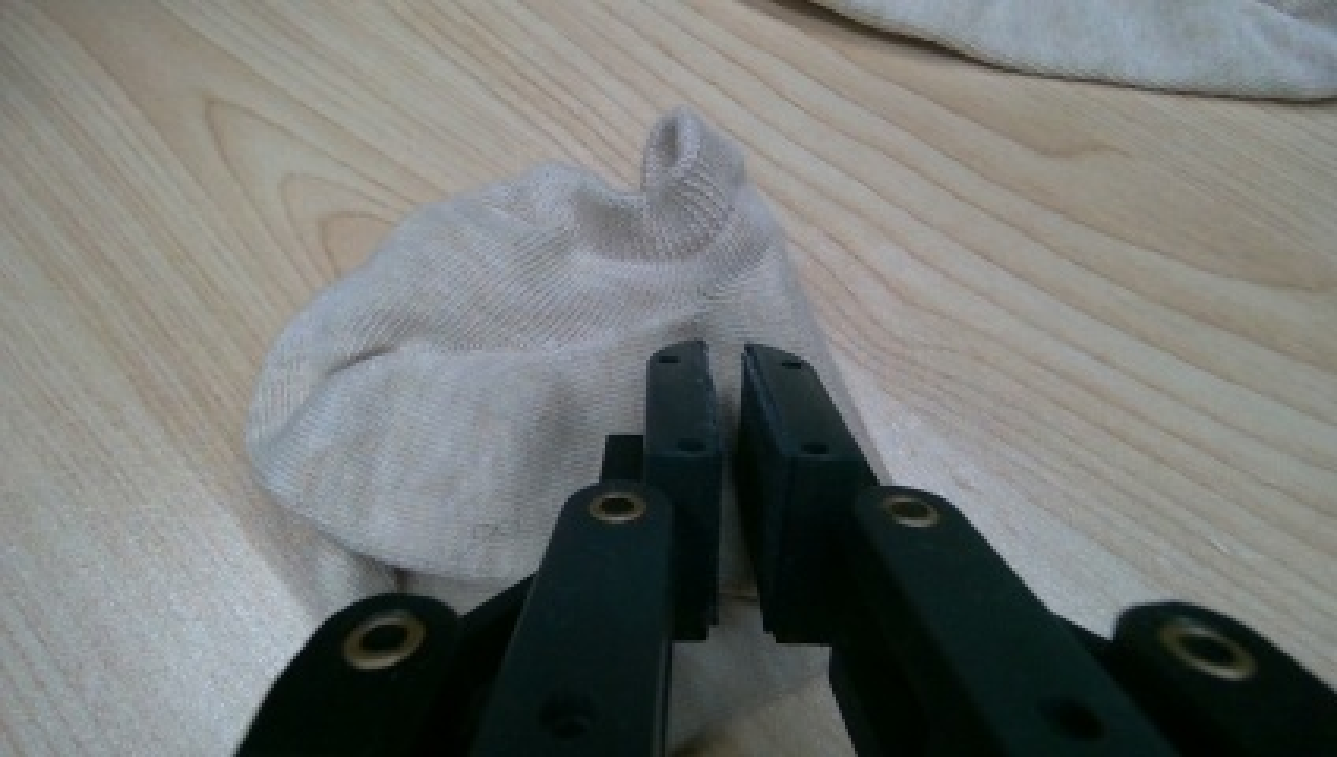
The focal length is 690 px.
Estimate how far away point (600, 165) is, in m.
0.143
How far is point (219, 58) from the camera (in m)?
0.156
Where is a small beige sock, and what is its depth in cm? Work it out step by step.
Pixel: (452, 376)
Edges: (269, 492), (784, 247)
Size in pixels = sqrt((784 - 269)^2 + (492 - 247)^2) = 570 px
True size ≈ 8.3 cm
Depth = focal length * true size / size in pixels = 690 * 8.3 / 570 = 10.0 cm
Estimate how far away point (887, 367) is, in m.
0.122
